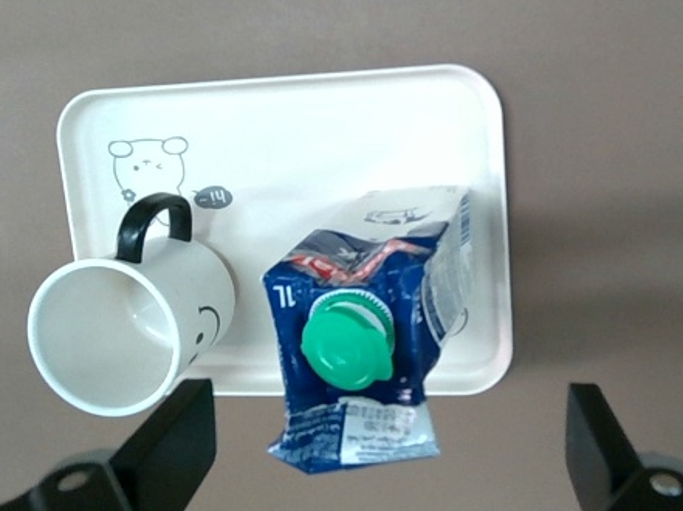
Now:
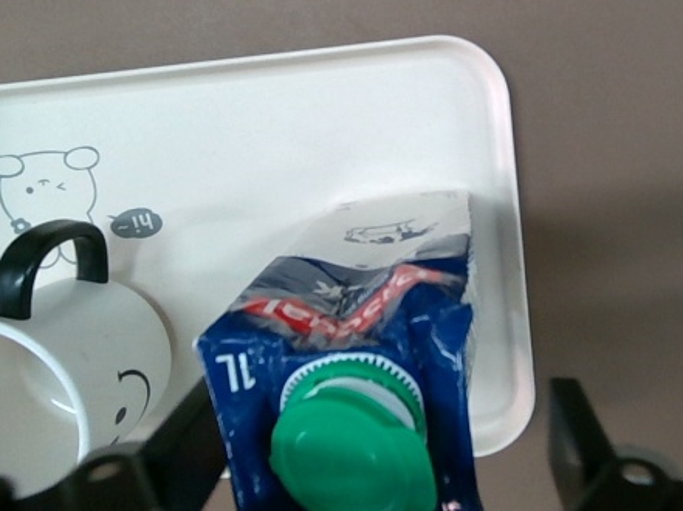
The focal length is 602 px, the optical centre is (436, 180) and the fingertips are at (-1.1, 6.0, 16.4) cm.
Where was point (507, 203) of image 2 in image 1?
[497, 198]
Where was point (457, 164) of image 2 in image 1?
[462, 165]
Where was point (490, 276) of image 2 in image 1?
[481, 255]
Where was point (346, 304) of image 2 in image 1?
[356, 263]
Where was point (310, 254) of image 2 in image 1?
[338, 229]
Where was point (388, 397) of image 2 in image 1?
[370, 315]
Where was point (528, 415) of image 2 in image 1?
[507, 365]
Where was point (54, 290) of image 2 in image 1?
[154, 244]
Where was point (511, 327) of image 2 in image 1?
[497, 295]
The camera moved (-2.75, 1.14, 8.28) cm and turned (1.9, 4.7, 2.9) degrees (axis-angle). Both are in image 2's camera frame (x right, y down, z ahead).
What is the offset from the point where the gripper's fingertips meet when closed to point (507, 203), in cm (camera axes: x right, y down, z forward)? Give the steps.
Same point in image 1: (497, 198)
Lens distortion: small
With the camera's turn undone = (497, 198) rotated by (-1.9, -4.7, -2.9) degrees = (449, 216)
Parallax in x = 449 - 507 = -58 px
Pixels from centre = 449 - 436 = 13 px
Depth = (focal length × move right - pixels from centre × move ahead) / parallax = (602 × (-2.75) - 13 × 8.28) / (-58) = (-1655.5 - 107.64) / (-58) = -1763.14 / (-58) = 30.4 cm
Right of the camera = (x - centre x) × depth / focal length = (507 - 436) × 30.4 / 602 = 3.6 cm
Down from the camera = (y - centre y) × depth / focal length = (203 - 180) × 30.4 / 602 = 1.2 cm
From the fingertips = (right, down, depth) - fingertips = (3.6, 1.2, 30.4) - (-1.1, 6.0, 16.4) = (4.7, -4.8, 14.0) cm
Would the fingertips close on that exact spot? no
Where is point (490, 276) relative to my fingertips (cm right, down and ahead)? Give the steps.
Same point in image 1: (481, 255)
Lens distortion: small
With the camera's turn undone = (481, 255) rotated by (-1.9, -4.7, -2.9) degrees = (436, 274)
Parallax in x = 436 - 490 = -54 px
Pixels from centre = 436 - 436 = 0 px
Depth = (focal length × move right - pixels from centre × move ahead) / parallax = (602 × (-2.75) - 0 × 8.28) / (-54) = (-1655.5 - 0) / (-54) = -1655.5 / (-54) = 30.7 cm
Right of the camera = (x - centre x) × depth / focal length = (490 - 436) × 30.7 / 602 = 2.8 cm
Down from the camera = (y - centre y) × depth / focal length = (276 - 180) × 30.7 / 602 = 4.9 cm
From the fingertips = (right, down, depth) - fingertips = (2.8, 4.9, 30.7) - (-1.1, 6.0, 16.4) = (3.9, -1.1, 14.3) cm
Would the fingertips close on that exact spot? no
